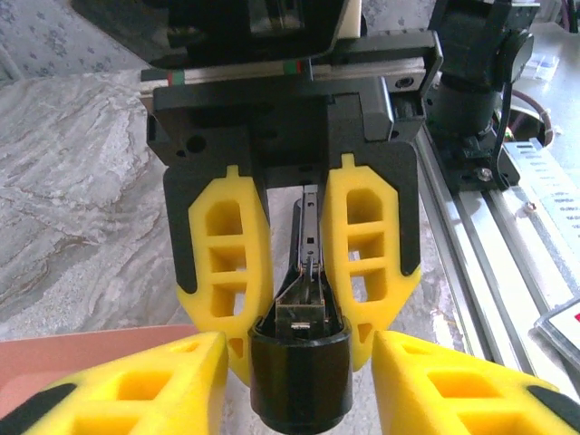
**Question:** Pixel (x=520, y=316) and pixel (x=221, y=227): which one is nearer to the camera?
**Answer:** pixel (x=221, y=227)

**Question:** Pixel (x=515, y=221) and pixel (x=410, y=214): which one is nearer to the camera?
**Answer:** pixel (x=410, y=214)

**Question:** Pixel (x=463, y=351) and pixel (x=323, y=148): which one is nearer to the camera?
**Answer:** pixel (x=323, y=148)

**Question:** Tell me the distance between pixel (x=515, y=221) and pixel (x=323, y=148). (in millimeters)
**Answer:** roughly 291 millimetres

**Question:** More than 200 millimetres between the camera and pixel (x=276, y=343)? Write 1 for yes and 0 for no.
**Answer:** 0

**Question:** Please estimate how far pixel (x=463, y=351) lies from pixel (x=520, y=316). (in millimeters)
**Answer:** roughly 55 millimetres

